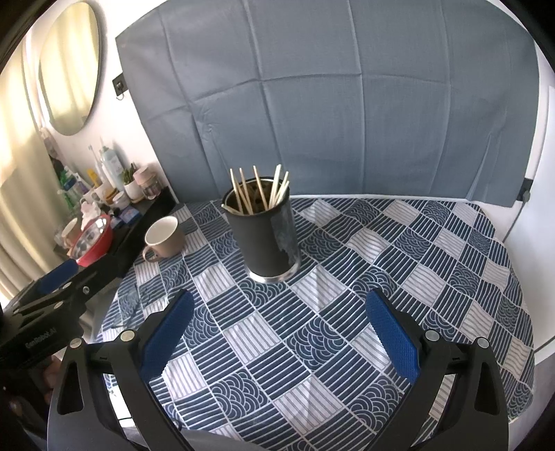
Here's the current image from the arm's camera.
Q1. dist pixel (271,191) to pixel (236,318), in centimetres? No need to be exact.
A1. I'd say 24 centimetres.

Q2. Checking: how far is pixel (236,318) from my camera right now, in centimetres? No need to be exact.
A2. It's 36 centimetres away.

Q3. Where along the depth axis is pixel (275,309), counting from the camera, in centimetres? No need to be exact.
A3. 36 centimetres.

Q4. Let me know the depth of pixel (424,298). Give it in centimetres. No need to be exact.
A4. 31 centimetres.

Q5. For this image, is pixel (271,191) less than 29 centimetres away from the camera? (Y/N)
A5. N

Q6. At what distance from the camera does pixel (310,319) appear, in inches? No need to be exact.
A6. It's 13 inches away.

